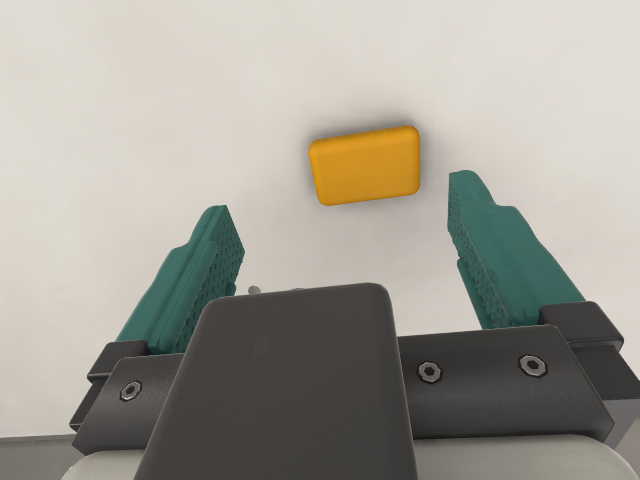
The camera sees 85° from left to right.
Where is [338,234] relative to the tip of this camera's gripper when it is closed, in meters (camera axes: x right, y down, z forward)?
(0.005, 0.007, 0.079)

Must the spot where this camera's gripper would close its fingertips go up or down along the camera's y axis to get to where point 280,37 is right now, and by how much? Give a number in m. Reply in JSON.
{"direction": "up", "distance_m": 0.084}

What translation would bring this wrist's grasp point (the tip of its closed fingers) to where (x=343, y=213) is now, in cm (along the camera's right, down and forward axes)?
(0.7, -0.6, 6.8)

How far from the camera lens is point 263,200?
0.222 m

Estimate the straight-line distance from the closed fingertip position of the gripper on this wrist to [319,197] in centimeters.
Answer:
5.0

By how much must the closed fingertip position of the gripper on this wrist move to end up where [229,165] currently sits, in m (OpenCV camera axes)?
(-0.061, -0.033, 0.050)

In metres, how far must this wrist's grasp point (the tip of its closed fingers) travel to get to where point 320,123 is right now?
0.062

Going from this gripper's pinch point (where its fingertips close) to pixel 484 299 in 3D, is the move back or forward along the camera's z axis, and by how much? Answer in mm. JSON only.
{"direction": "back", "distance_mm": 45}

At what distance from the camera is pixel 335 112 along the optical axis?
18.6 centimetres

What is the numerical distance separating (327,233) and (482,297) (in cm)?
13.1

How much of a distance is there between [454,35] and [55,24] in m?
0.187

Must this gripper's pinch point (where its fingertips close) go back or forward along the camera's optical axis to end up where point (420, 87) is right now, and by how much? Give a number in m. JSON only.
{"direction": "forward", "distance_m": 0.020}

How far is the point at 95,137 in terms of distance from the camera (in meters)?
0.200

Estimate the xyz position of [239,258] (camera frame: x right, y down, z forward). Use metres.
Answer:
(-0.037, 0.009, 0.164)

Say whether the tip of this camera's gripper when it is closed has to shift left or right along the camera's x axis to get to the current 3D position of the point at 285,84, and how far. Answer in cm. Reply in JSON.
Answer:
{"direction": "left", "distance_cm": 2.5}

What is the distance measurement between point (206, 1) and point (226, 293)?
0.130 meters

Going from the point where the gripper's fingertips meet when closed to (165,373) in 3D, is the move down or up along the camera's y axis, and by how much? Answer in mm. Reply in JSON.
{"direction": "down", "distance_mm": 40}

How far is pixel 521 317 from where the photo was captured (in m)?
0.084

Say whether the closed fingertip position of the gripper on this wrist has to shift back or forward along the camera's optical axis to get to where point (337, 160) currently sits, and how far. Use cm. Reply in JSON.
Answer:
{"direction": "forward", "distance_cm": 3.1}

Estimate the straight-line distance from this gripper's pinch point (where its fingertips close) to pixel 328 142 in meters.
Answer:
0.050
